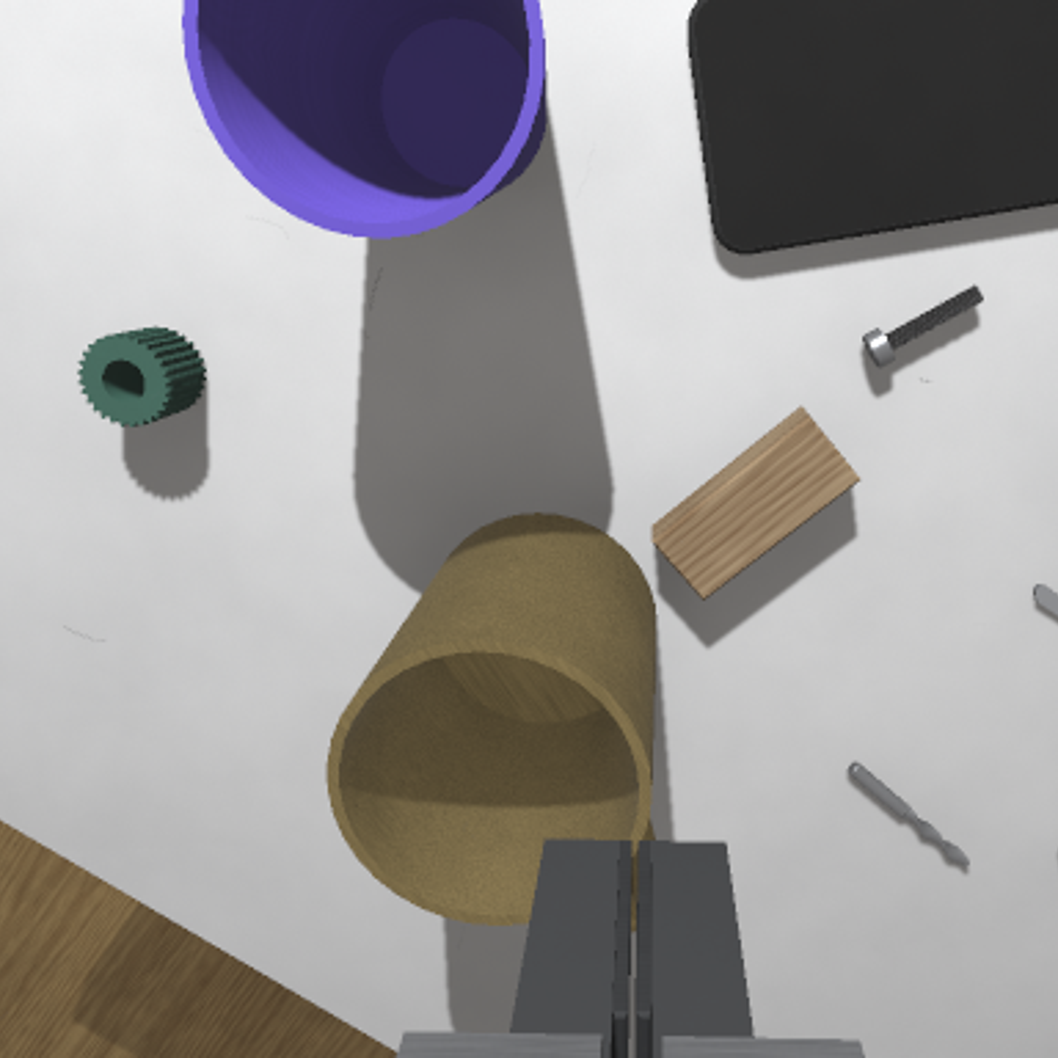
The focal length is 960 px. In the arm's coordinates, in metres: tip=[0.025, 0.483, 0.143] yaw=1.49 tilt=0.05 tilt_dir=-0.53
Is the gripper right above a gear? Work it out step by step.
Gear: pixel (122, 381)
Going straight down, the gripper lands at: (653, 533)
Offset right in the image ≈ -0.164 m
Offset up in the image ≈ 0.049 m
Image right, in the arm's axes = (cos(yaw), sin(yaw)) = (cos(1.49), sin(1.49)) = (0.081, 0.997)
Image up, in the arm's axes = (-sin(yaw), cos(yaw)) = (-0.997, 0.081)
Move = offset right × image right + offset up × image up = -0.164 × (0.081, 0.997) + 0.049 × (-0.997, 0.081) = (-0.062, -0.160) m
Goal = tip + move = (0.025, 0.483) + (-0.062, -0.160) = (-0.037, 0.323) m
Distance to move = √((-0.062)² + (-0.160)²) = 0.172 m
Lined up (within 0.02 m)? 0.172 ≥ 0.02, so no
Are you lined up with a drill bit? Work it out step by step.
Drill bit: pixel (905, 811)
Going straight down, the gripper lands at: (653, 533)
Offset right in the image ≈ 0.091 m
Offset up in the image ≈ -0.099 m
Image right, in the arm's axes = (cos(yaw), sin(yaw)) = (cos(1.49), sin(1.49)) = (0.081, 0.997)
Image up, in the arm's axes = (-sin(yaw), cos(yaw)) = (-0.997, 0.081)
Move = offset right × image right + offset up × image up = 0.091 × (0.081, 0.997) + (-0.099) × (-0.997, 0.081) = (0.106, 0.083) m
Goal = tip + move = (0.025, 0.483) + (0.106, 0.083) = (0.131, 0.566) m
Distance to move = √(0.106² + 0.083²) = 0.135 m
Lined up (within 0.02 m)? 0.135 ≥ 0.02, so no
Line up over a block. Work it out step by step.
Block: pixel (753, 502)
Going straight down, the gripper lands at: (653, 533)
Offset right in the image ≈ 0.030 m
Offset up in the image ≈ 0.017 m
Image right, in the arm's axes = (cos(yaw), sin(yaw)) = (cos(1.49), sin(1.49)) = (0.081, 0.997)
Image up, in the arm's axes = (-sin(yaw), cos(yaw)) = (-0.997, 0.081)
Move = offset right × image right + offset up × image up = 0.030 × (0.081, 0.997) + 0.017 × (-0.997, 0.081) = (-0.015, 0.031) m
Goal = tip + move = (0.025, 0.483) + (-0.015, 0.031) = (0.010, 0.514) m
Distance to move = √((-0.015)² + 0.031²) = 0.034 m
Lined up to begin with (within 0.02 m)? 0.034 ≥ 0.02, so no
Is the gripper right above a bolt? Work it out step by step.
Bolt: pixel (918, 326)
Going straight down, the gripper lands at: (653, 533)
Offset right in the image ≈ 0.078 m
Offset up in the image ≈ 0.070 m
Image right, in the arm's axes = (cos(yaw), sin(yaw)) = (cos(1.49), sin(1.49)) = (0.081, 0.997)
Image up, in the arm's axes = (-sin(yaw), cos(yaw)) = (-0.997, 0.081)
Move = offset right × image right + offset up × image up = 0.078 × (0.081, 0.997) + 0.070 × (-0.997, 0.081) = (-0.063, 0.083) m
Goal = tip + move = (0.025, 0.483) + (-0.063, 0.083) = (-0.038, 0.566) m
Distance to move = √((-0.063)² + 0.083²) = 0.104 m
Lined up (within 0.02 m)? 0.104 ≥ 0.02, so no
